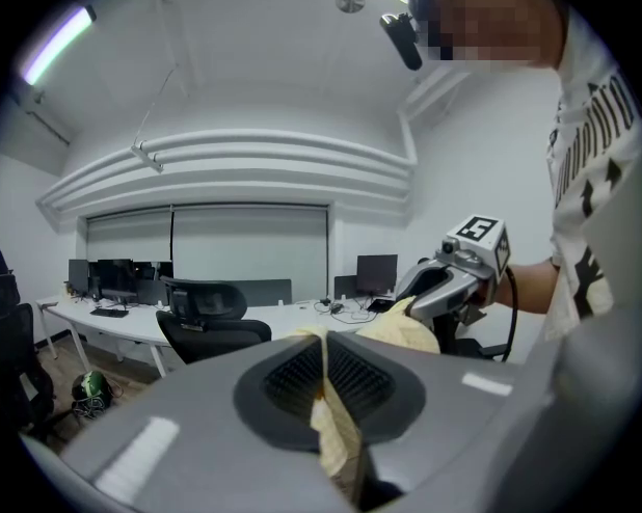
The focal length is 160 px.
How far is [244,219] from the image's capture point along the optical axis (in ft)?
5.048

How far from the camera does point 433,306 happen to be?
0.153 m

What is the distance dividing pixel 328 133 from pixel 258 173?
0.921m

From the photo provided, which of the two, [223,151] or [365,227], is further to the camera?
[365,227]

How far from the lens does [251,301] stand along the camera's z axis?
133.6 centimetres

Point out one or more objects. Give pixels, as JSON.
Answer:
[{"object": "fabric", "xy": [336, 429]}]

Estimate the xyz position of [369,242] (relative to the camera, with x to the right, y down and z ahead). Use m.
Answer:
(0.547, -0.159, 1.730)

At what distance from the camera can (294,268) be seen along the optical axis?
66.95 inches

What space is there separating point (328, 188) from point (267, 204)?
0.669 m

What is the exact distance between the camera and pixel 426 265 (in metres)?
0.223

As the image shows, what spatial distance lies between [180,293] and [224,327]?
18.7 centimetres

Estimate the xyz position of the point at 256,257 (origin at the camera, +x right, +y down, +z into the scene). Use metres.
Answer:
(-0.690, 0.005, 1.588)

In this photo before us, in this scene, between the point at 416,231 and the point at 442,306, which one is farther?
the point at 416,231

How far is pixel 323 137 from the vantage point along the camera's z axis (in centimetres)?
96.1

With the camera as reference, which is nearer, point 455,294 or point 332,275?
point 455,294

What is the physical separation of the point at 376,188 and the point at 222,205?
66.86 inches

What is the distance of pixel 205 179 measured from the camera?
1233 millimetres

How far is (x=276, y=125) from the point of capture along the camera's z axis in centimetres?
133.9
